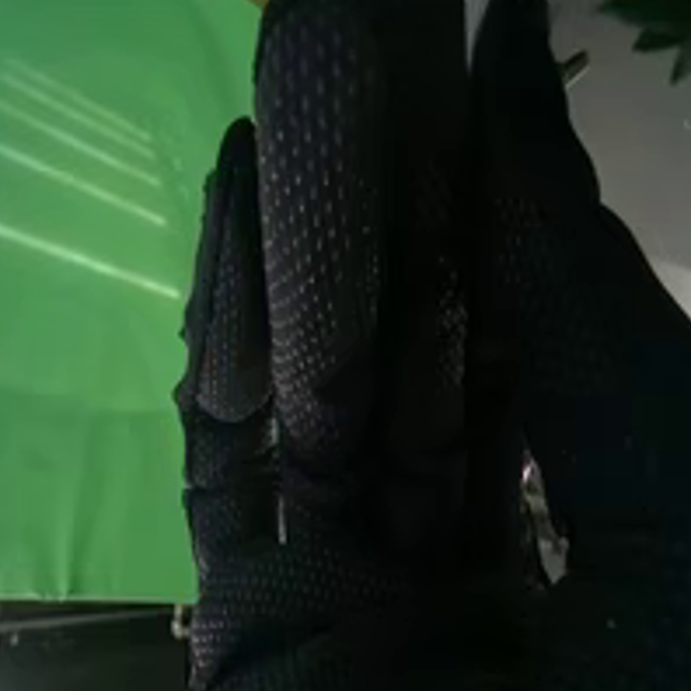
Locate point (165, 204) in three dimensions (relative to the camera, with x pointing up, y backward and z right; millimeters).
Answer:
(220, -1097, -496)

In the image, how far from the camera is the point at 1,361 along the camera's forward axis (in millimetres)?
1020

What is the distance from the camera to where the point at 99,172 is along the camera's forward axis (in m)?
1.018

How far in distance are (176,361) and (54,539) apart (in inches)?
17.37

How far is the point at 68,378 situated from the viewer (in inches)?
42.99

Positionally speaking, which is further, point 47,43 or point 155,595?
point 155,595

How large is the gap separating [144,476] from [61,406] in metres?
0.250

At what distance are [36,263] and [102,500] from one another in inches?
16.84

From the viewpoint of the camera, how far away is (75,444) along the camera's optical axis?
1.133m

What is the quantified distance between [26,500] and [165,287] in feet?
1.625

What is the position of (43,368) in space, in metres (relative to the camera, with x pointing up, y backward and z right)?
(-0.033, -1.061, -0.800)

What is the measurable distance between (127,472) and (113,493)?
53mm

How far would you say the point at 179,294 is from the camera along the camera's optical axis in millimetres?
1161

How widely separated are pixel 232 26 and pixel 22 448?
85.4 centimetres

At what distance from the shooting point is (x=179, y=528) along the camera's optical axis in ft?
4.321

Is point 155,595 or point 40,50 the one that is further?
point 155,595

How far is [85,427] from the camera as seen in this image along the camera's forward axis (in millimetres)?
1135

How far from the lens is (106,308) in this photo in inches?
43.02

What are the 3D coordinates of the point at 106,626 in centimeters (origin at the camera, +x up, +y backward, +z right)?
(-88.0, -222.9, -133.0)

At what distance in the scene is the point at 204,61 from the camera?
1063mm
